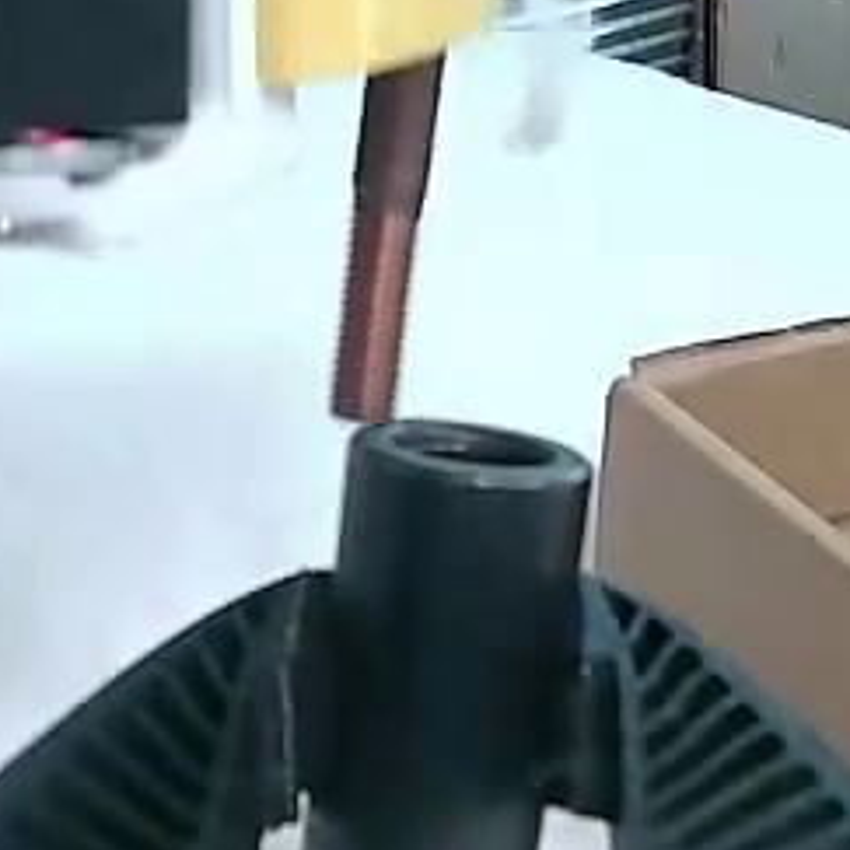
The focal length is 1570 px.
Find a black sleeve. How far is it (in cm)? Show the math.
Location: (428, 662)
Edges: (297, 660), (574, 697)
Apparent size = √((574 - 297)² + (697 - 660)²) = 279 px
Real size ≈ 2.2 cm
Distance from the camera = focal length · real size / apparent size = 1570 · 2.2 / 279 = 12.4 cm
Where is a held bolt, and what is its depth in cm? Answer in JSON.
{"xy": [383, 264], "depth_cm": 20.0}
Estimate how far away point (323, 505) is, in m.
0.300
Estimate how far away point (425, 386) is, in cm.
34.4
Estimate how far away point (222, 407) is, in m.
0.331
